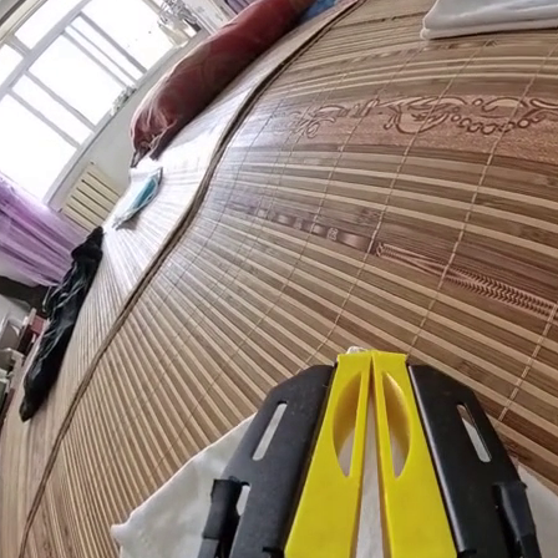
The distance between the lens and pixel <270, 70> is 572mm.
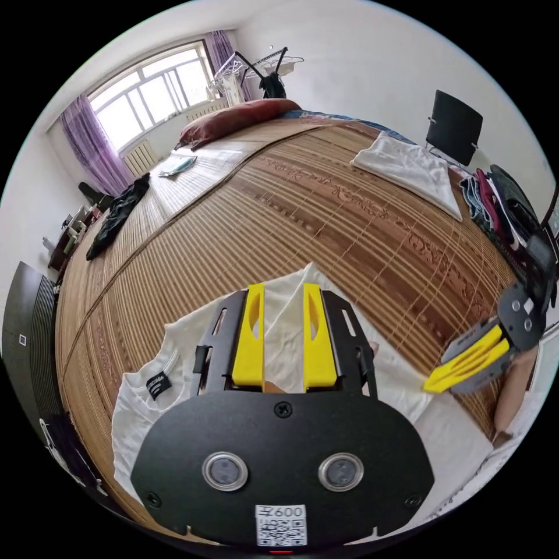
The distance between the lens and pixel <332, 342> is 78mm.
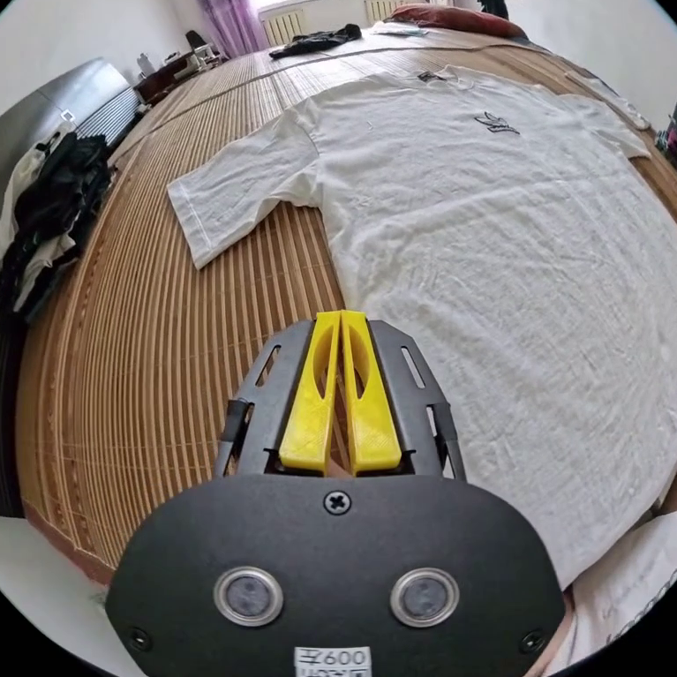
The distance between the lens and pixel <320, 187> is 268mm.
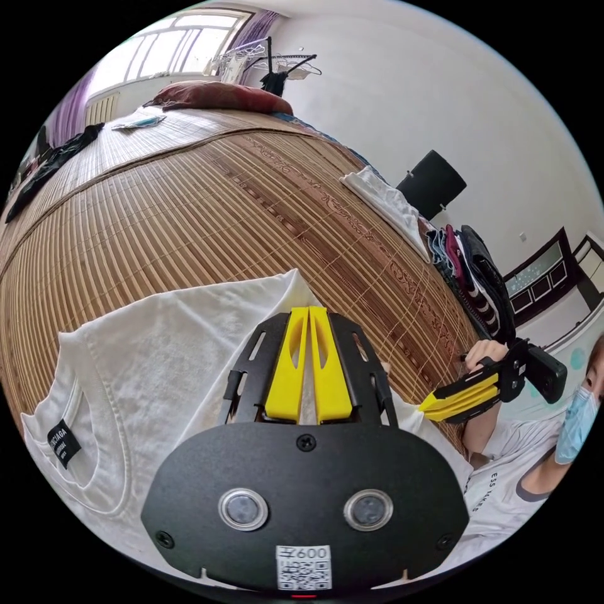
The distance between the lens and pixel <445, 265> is 502mm.
